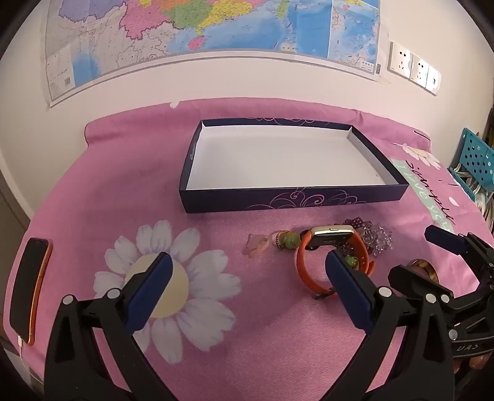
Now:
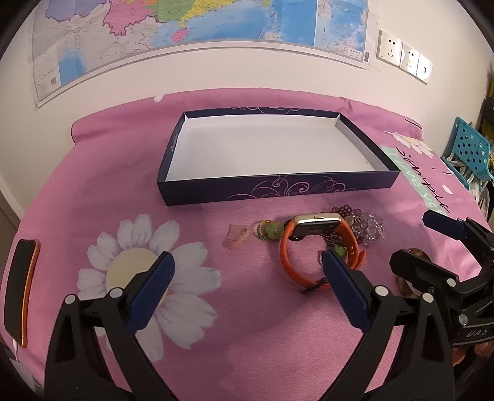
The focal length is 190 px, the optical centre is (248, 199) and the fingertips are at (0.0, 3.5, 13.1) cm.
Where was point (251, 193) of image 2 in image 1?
[269, 204]
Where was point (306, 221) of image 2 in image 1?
[322, 232]
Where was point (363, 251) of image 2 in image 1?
[373, 261]
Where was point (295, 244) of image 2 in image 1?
[310, 254]
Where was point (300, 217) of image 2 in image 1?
[316, 228]
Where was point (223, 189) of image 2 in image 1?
[242, 200]
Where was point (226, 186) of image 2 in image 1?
[245, 197]
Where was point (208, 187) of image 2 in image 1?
[228, 197]
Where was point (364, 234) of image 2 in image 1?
[374, 245]
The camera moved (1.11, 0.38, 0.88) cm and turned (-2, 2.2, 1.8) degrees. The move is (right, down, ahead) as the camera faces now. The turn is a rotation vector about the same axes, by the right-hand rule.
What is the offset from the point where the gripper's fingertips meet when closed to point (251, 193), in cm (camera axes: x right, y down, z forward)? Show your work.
Same point in image 1: (269, 204)
Lens distortion: small
Without the rotation = (269, 204) rotated by (2, -2.2, -1.8) degrees = (262, 197)
Disparity in x = 262 - 251 = 11 px
Pixels from centre = 262 - 248 = 14 px
Depth = (focal length * move right - pixels from centre * move ahead) / disparity = (190 * 1.11 - 14 * 0.88) / 11 = (210.9 - 12.32) / 11 = 198.58 / 11 = 18.1 cm
Right of the camera = (x - centre x) * depth / focal length = (251 - 248) * 18.1 / 190 = 0.3 cm
Down from the camera = (y - centre y) * depth / focal length = (193 - 199) * 18.1 / 190 = -0.6 cm
From the fingertips = (right, down, depth) - fingertips = (0.3, -0.6, 18.1) - (0.0, 3.5, 13.1) = (0.3, -4.1, 5.0) cm
Would closing now pinch that exact spot? no
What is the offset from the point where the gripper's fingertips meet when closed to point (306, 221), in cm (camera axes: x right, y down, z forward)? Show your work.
Same point in image 1: (322, 232)
Lens distortion: small
Without the rotation = (322, 232) rotated by (2, -2.2, -1.8) degrees = (314, 223)
Disparity in x = 314 - 306 = 8 px, too small to triangulate
Depth ~ 14.4 cm
Right of the camera ~ 4.6 cm
Down from the camera ~ 1.7 cm
From the fingertips = (right, down, depth) - fingertips = (4.6, 1.7, 14.4) - (0.0, 3.5, 13.1) = (4.6, -1.8, 1.3) cm
Would closing now pinch that exact spot? no
